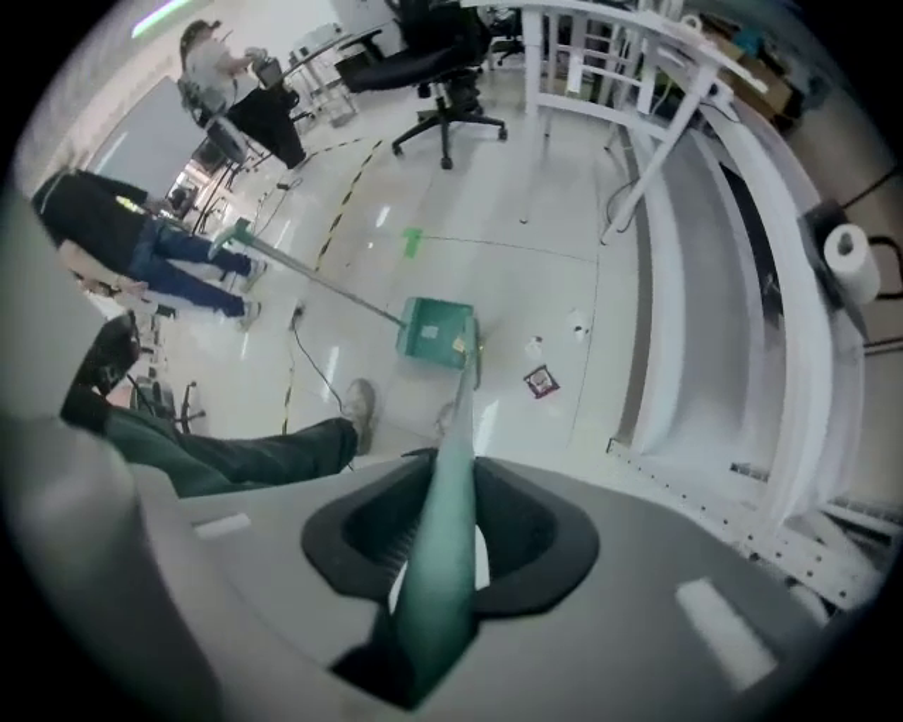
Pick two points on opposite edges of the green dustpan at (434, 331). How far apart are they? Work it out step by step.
Physical size ≈ 23.6 cm
Opposite edges: (430, 361), (440, 300)
Size in pixels = √((440 - 430)² + (361 - 300)²) = 62 px
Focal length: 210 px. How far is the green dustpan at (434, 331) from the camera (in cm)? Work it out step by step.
Depth = focal length × physical size / size in pixels = 210 × 23.6 / 62 = 79.9 cm
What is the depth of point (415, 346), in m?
0.809
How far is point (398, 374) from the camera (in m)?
0.832
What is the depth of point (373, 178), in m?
1.015
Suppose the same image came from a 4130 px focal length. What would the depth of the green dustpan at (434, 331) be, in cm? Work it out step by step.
Depth = focal length × physical size / size in pixels = 4130 × 23.6 / 62 = 1572.1 cm
